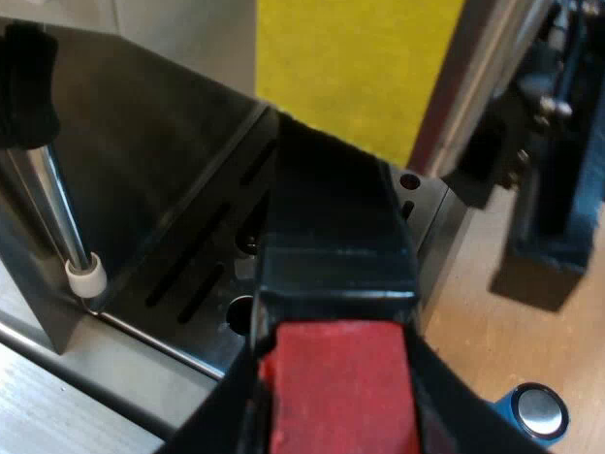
Question: Find the distance between pixel (254, 395) and the camera. No need to be exact. Reply in plain English.
Answer: That's 0.09 m.

Question: Find the distance between the blue tamper at (537, 412) and the camera. No need to be exact. Reply in plain English.
Answer: That's 0.23 m.

Question: Find the distance between pixel (89, 112) and the camera. No need to be exact. Reply in plain English.
Answer: That's 0.19 m.

Question: Find the distance between pixel (192, 435) and the camera. No need to be exact. Reply in plain English.
Answer: That's 0.08 m.

